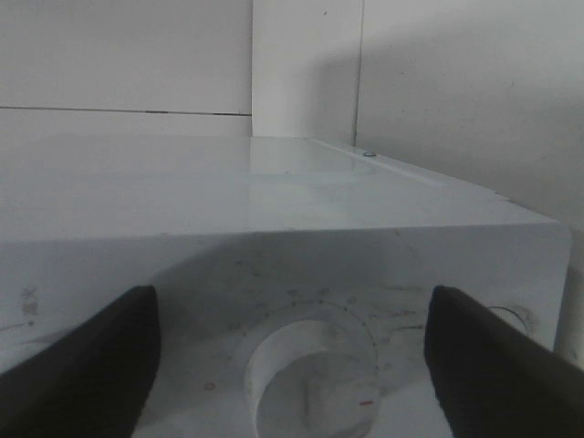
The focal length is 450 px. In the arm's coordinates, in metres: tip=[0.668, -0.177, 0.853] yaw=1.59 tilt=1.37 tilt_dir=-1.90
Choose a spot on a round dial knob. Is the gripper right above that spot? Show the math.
Round dial knob: pixel (315, 379)
Going straight down, the gripper lands: right of the picture
Error right in the picture ≈ -0.001 m
Error up in the picture ≈ -0.017 m
Picture right, in the arm's axes = (cos(yaw), sin(yaw)) = (cos(1.59), sin(1.59)) = (-0.019, 1.000)
Picture up, in the arm's axes = (-sin(yaw), cos(yaw)) = (-1.000, -0.019)
Move = error right * picture right + error up * picture up = -0.001 * (-0.019, 1.000) + (-0.017) * (-1.000, -0.019) = (0.017, -0.001) m
Goal = tip + move = (0.668, -0.177) + (0.017, -0.001) = (0.685, -0.178) m
Length of the move = sqrt(0.017^2 + (-0.001)^2) = 0.017 m
Lined up (within 0.02 m)? 0.017 < 0.02, so yes
